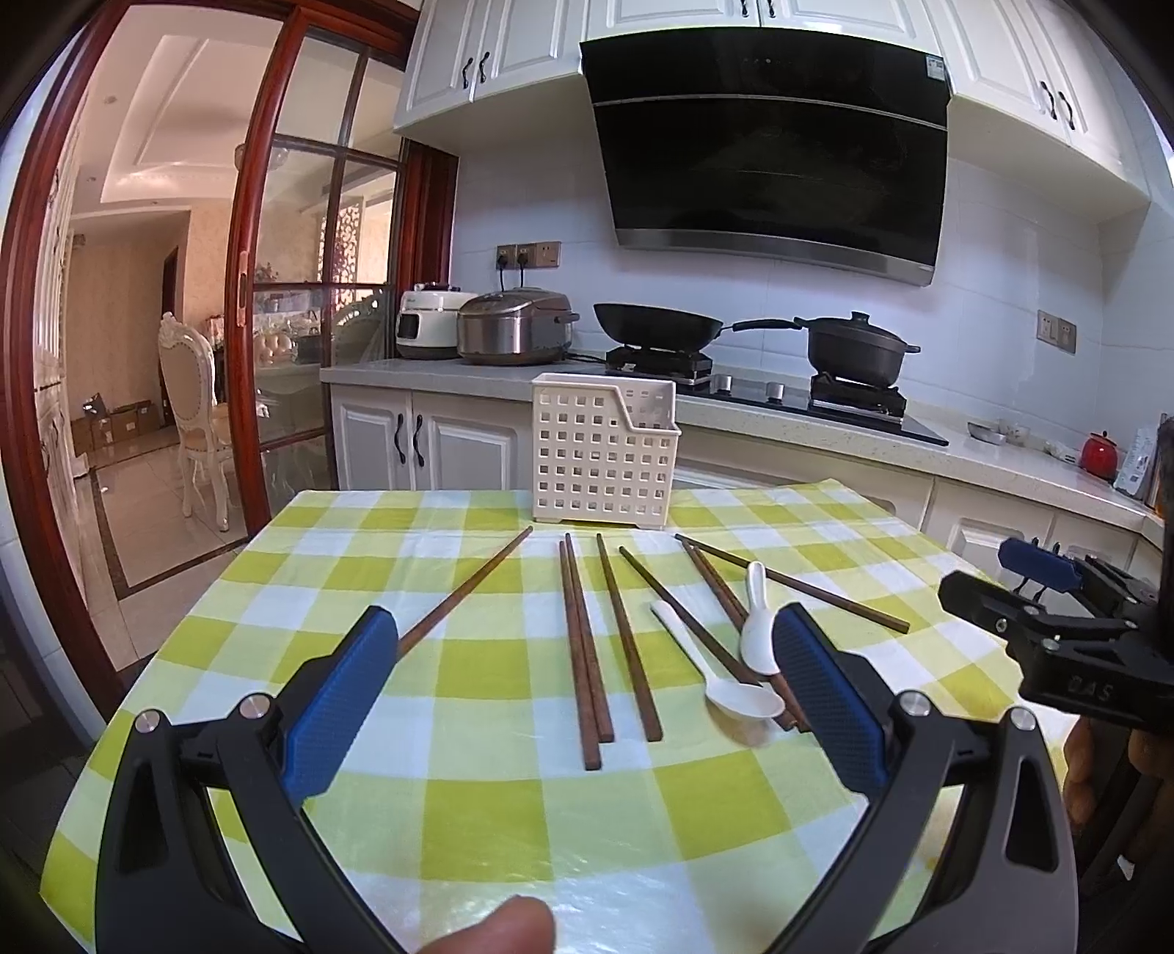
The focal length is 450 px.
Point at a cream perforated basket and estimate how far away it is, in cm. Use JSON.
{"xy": [605, 435], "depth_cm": 43.6}
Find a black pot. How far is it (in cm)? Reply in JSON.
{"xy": [850, 349], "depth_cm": 76.8}
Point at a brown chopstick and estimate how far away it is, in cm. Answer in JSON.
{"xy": [646, 704], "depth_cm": 23.6}
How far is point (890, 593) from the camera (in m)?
0.351
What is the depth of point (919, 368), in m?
0.989
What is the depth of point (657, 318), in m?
0.893
